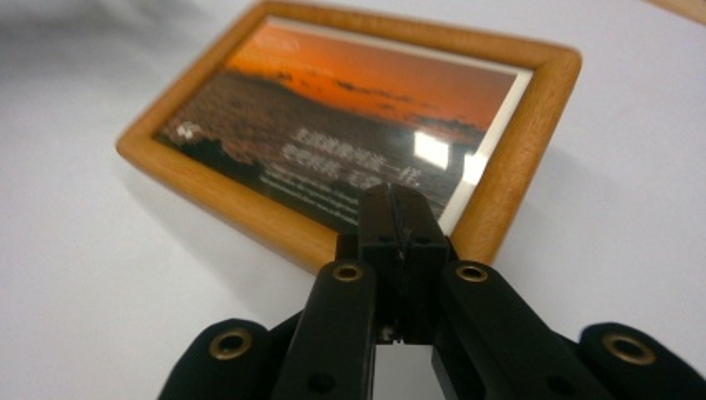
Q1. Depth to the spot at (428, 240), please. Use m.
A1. About 0.077 m from the camera.

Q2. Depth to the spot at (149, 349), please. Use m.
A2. About 0.141 m from the camera.

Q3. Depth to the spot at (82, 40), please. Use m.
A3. About 0.238 m from the camera.

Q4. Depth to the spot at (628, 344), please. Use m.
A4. About 0.056 m from the camera.

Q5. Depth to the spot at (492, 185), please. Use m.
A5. About 0.099 m from the camera.

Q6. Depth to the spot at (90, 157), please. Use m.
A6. About 0.189 m from the camera.

